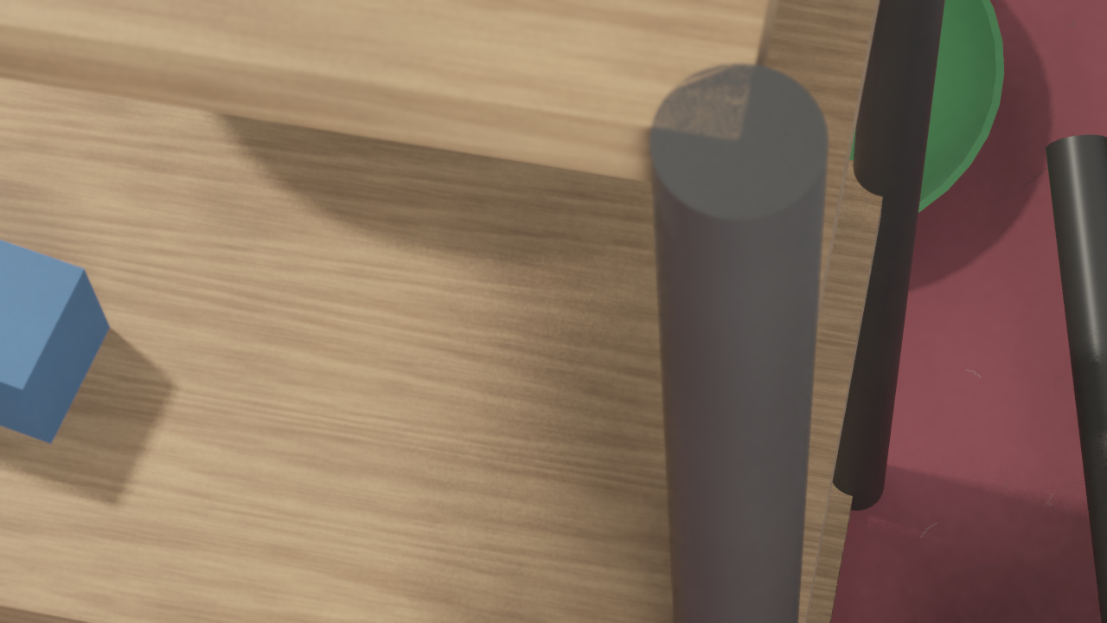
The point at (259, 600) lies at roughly fifty-seven centimetres from the camera.
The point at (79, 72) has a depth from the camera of thirty-six centimetres.
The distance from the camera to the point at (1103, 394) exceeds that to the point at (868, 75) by fifteen centimetres.
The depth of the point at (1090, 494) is ninety-six centimetres.
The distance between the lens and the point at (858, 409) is one hundred centimetres.
